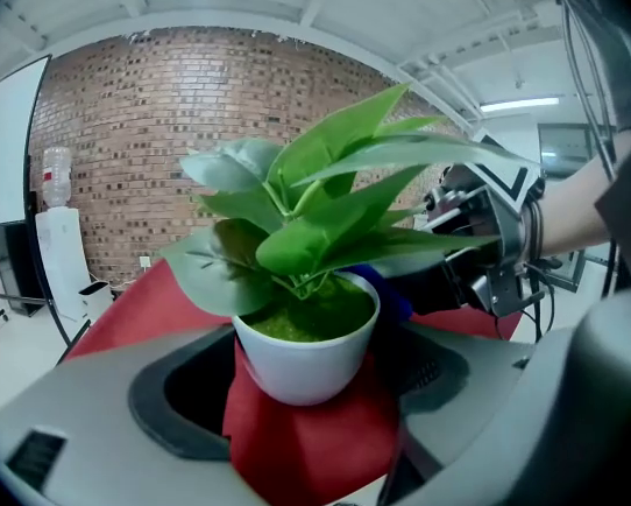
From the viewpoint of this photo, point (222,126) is 118 cm away.
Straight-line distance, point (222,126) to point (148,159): 71 cm.
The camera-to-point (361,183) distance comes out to 192 cm.
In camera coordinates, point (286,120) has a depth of 138 cm.
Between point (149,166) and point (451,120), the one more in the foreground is point (149,166).
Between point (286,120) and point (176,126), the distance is 100 cm.
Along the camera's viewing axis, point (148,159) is 101 cm out.
